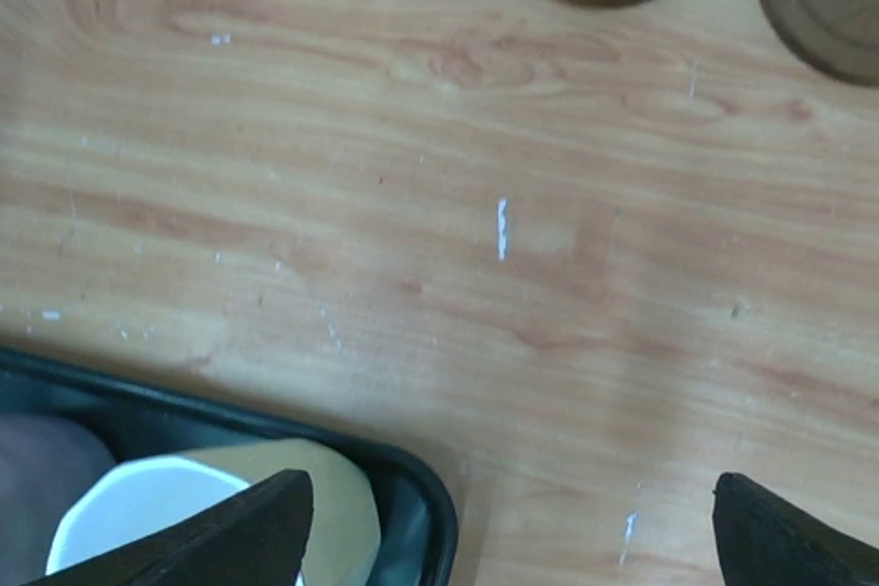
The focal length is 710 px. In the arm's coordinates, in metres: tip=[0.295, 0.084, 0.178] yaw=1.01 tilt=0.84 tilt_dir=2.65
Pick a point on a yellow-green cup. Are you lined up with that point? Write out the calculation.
Yellow-green cup: pixel (341, 523)
Spot straight below the gripper: (556, 431)
Error right in the image ≈ -0.074 m
Error up in the image ≈ -0.029 m
Image right, in the arm's axes = (cos(yaw), sin(yaw)) = (cos(1.01), sin(1.01)) = (0.532, 0.847)
Image up, in the arm's axes = (-sin(yaw), cos(yaw)) = (-0.847, 0.532)
Move = error right · image right + error up · image up = -0.074 · (0.532, 0.847) + (-0.029) · (-0.847, 0.532) = (-0.015, -0.078) m
Goal = tip + move = (0.295, 0.084) + (-0.015, -0.078) = (0.280, 0.006) m
Length of the move = √((-0.015)² + (-0.078)²) = 0.079 m
Lined up (within 0.02 m)? 0.079 ≥ 0.02, so no
